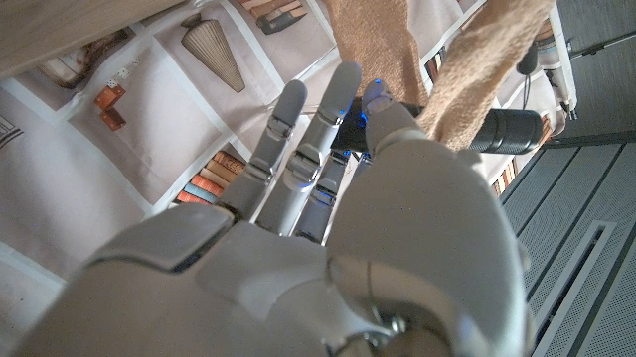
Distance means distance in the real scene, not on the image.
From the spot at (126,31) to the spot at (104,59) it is six centimetres.
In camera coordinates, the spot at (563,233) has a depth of one hundred twenty-two centimetres.
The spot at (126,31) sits thirty-eight centimetres from the camera.
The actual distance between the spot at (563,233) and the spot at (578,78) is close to ninety-four centimetres.
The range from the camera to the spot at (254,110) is forty-seven centimetres.
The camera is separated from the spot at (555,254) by one hundred sixteen centimetres.
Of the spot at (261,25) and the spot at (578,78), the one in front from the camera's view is the spot at (261,25).
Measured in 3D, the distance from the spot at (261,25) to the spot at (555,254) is one hundred sixty-five centimetres.
